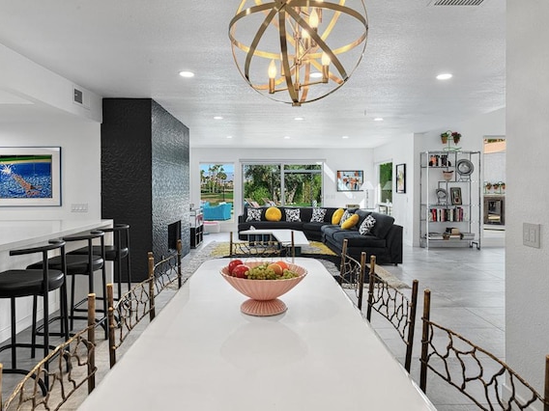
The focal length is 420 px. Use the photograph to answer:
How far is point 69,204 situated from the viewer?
17.8 feet

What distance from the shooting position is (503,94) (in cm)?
533

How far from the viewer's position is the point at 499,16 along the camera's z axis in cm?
295

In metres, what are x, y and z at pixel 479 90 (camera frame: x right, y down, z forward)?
(2.52, -1.42, 5.15)

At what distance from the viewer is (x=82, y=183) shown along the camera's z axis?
5.38 meters

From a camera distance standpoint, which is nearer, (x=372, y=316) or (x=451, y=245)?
(x=372, y=316)

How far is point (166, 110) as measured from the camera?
6.12m

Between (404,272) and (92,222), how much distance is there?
14.1ft

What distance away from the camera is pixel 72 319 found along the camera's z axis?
3.65 metres

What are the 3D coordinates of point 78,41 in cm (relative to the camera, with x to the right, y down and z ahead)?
(-158, -132, 332)

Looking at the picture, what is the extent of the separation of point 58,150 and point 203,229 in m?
5.51

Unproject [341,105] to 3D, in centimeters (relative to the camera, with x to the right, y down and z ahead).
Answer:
(95, -142, 591)

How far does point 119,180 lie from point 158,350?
4.41 m

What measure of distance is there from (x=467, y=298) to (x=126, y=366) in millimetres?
4371

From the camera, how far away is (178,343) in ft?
4.51

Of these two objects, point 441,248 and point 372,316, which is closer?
point 372,316

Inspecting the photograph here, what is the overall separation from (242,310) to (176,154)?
545 centimetres

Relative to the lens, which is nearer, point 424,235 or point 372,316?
point 372,316

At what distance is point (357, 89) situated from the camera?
4982 mm

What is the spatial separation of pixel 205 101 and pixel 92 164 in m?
1.68

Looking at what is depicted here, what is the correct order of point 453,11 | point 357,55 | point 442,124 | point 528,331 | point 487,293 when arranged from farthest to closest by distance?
point 442,124
point 487,293
point 357,55
point 453,11
point 528,331

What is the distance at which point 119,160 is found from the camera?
5.33 meters

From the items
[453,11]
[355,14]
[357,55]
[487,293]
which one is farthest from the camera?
[487,293]
